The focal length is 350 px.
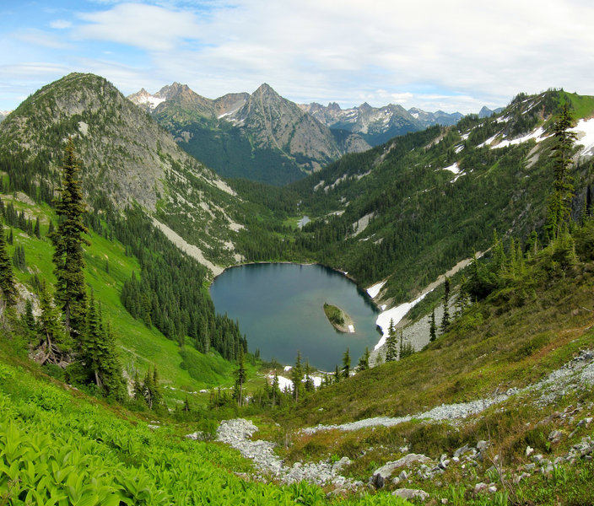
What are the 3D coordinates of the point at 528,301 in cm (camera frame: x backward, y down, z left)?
(-3831, 526, -2511)

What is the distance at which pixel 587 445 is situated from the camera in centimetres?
1019

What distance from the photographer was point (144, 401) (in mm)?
44312

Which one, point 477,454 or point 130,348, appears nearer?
point 477,454

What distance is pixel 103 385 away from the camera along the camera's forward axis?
32.9 m

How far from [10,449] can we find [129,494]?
1.91m

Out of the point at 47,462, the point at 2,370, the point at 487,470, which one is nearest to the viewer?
the point at 47,462

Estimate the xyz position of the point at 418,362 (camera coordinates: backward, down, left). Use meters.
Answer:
(-40.91, 12.65, -14.01)

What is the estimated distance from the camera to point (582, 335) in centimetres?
2191

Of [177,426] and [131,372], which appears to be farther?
[131,372]

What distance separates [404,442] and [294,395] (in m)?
59.2

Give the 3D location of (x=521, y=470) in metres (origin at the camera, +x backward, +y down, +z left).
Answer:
(-10.50, 6.46, -6.68)

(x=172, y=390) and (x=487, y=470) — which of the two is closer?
(x=487, y=470)

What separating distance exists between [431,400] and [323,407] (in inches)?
605

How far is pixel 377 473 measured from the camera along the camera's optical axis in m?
14.5

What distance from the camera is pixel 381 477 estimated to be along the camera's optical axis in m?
14.1

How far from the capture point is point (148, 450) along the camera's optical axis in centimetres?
1020

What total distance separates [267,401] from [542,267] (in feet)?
169

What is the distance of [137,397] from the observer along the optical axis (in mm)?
44500

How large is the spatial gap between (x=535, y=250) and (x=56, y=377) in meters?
74.6

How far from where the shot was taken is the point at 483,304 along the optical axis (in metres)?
48.6

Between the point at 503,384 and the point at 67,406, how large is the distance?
2380cm

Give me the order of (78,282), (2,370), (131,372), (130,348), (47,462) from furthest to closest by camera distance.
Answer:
(130,348) → (131,372) → (78,282) → (2,370) → (47,462)
